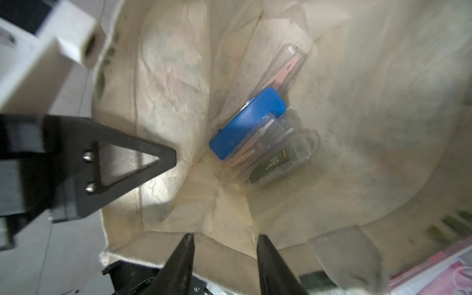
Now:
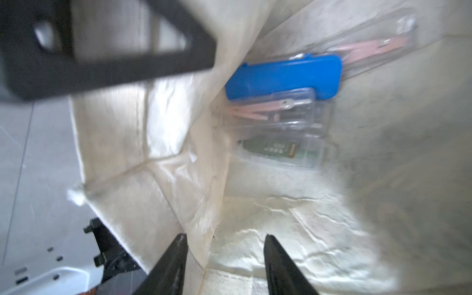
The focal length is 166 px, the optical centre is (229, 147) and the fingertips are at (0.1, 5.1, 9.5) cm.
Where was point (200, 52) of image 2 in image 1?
[165, 161]
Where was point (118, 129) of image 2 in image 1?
[125, 213]
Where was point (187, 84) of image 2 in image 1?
[162, 176]
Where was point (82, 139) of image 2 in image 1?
[105, 222]
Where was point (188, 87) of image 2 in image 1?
[163, 177]
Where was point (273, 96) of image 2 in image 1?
[250, 134]
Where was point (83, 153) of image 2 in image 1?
[106, 229]
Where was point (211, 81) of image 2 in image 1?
[179, 168]
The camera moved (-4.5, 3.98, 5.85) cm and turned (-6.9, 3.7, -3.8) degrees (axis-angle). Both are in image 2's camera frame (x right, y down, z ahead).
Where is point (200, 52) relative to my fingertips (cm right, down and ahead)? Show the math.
Match in image 1: (165, 161)
Lens distortion: small, but non-square pixels can throw off triangulation
Depth by eye ≈ 8.4 cm
Right of the camera ≈ -1.5 cm
Down from the camera ≈ -4.5 cm
From the fingertips = (right, down, depth) − fingertips = (-1.5, -4.5, 8.4) − (0.1, 5.1, 9.5) = (-1.6, -9.6, -1.1) cm
Is that point where the fingertips would close? no
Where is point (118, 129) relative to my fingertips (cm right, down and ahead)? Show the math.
Match in image 1: (125, 213)
Lens distortion: small, but non-square pixels can throw off triangulation
Depth by eye ≈ 8.9 cm
Right of the camera = (x − centre x) × depth / focal length = (118 − 229) × 8.9 / 166 = -6.0 cm
Down from the camera = (y − centre y) × depth / focal length = (129 − 147) × 8.9 / 166 = -1.0 cm
From the fingertips = (right, down, depth) − fingertips = (-6.0, -1.0, 8.9) − (0.1, 5.1, 9.5) = (-6.1, -6.1, -0.6) cm
Is that point where the fingertips would close? no
